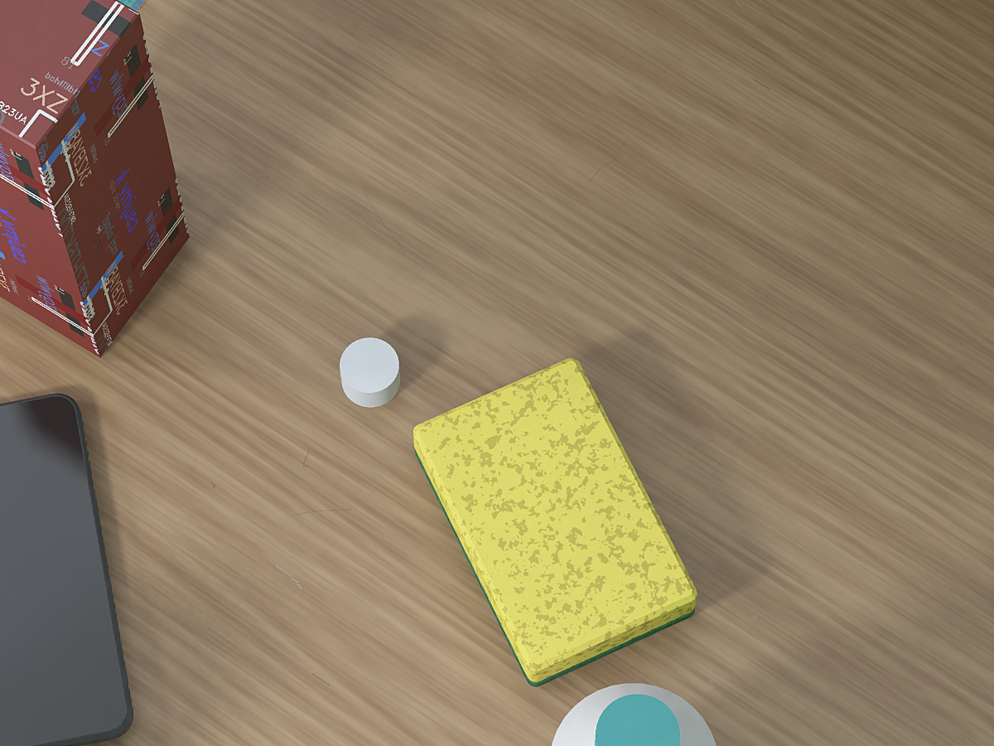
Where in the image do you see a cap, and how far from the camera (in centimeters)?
[369, 372], 139.0 centimeters

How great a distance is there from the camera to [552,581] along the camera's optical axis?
1.348 meters

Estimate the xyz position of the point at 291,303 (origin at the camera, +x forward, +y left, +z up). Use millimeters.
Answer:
(1419, 85, 29)

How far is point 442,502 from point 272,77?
0.688 feet

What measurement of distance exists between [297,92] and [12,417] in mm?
188

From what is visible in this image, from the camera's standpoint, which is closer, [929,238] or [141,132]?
[141,132]

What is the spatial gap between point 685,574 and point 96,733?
0.788 ft

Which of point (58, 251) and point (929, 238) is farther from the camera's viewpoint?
point (929, 238)

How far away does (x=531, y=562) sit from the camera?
135.1cm

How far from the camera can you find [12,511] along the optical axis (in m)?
1.378

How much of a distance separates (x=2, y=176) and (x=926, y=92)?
1.348 ft

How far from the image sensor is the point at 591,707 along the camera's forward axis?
1.249m

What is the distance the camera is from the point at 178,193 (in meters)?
1.387

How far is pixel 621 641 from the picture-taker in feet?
4.443

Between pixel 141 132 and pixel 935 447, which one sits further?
pixel 935 447

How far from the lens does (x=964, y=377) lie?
4.611 feet

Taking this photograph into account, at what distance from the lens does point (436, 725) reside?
4.439ft

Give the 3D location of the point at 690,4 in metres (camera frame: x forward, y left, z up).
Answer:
(1.469, -0.083, 0.158)
